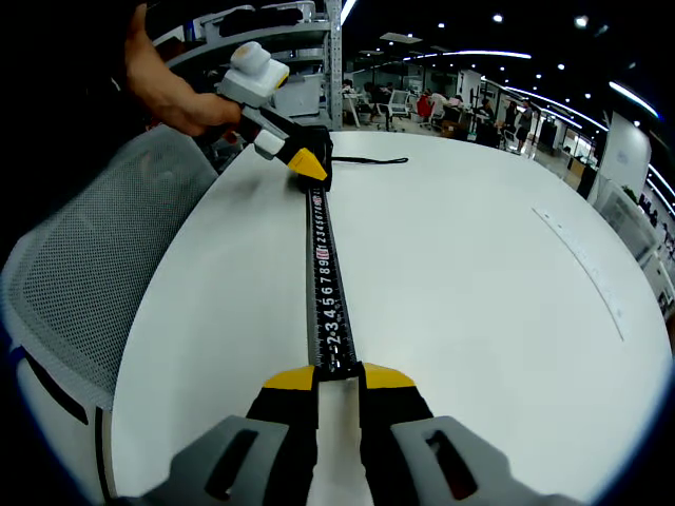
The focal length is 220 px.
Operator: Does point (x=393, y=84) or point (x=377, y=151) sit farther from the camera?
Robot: Point (x=393, y=84)
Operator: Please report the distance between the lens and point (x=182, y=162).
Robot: Approx. 11.5 inches
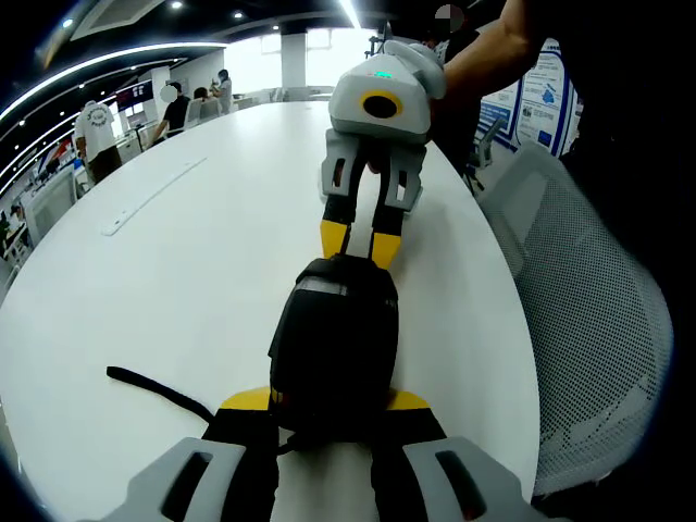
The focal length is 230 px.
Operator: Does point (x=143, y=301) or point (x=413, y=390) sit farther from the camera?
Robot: Point (x=143, y=301)
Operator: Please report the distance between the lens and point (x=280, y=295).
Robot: Approx. 7.4 inches
